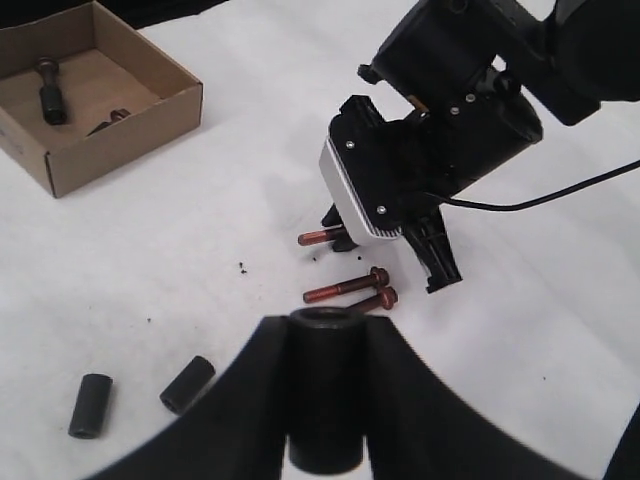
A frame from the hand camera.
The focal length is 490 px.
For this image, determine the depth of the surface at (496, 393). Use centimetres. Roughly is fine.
about 37 centimetres
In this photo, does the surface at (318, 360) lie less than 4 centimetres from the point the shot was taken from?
no
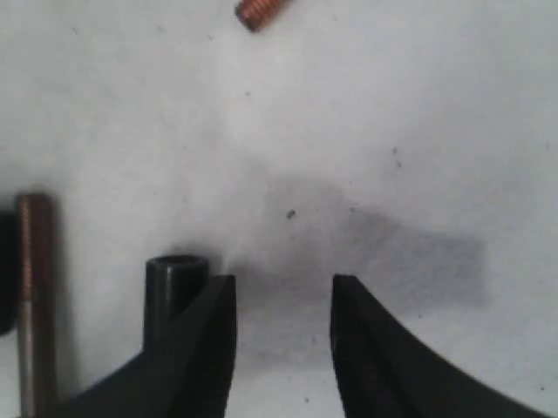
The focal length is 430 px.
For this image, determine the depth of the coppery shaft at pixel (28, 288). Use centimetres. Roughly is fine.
about 11 centimetres
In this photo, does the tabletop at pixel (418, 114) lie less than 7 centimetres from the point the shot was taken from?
no
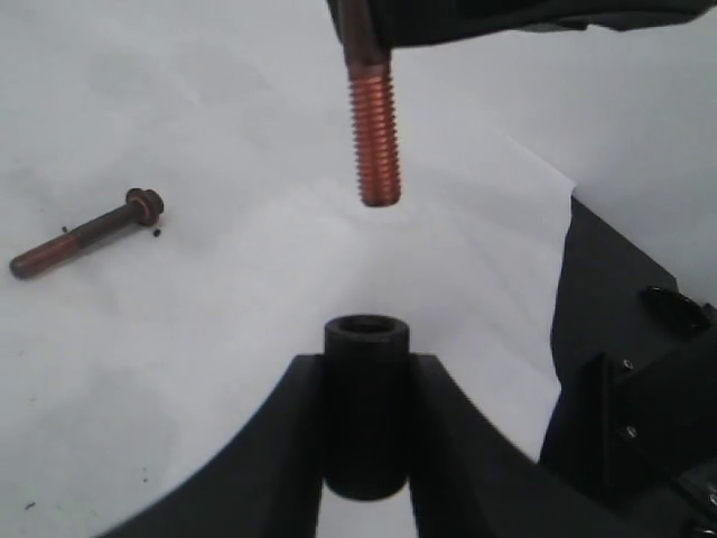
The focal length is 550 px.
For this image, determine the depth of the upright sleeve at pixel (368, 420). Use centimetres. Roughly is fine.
about 10 centimetres
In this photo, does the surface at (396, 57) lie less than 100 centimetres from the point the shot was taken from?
yes
